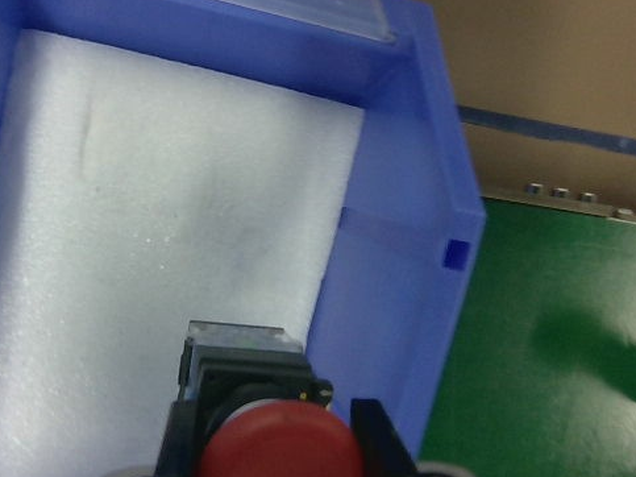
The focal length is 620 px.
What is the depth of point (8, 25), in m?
0.270
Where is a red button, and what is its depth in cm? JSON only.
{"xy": [282, 464], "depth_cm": 13.2}
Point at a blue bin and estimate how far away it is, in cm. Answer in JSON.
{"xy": [203, 7], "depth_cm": 26.0}
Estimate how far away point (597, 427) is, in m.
0.322
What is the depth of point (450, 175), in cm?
22.2
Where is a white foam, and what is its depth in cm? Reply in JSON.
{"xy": [167, 194], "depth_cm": 31.3}
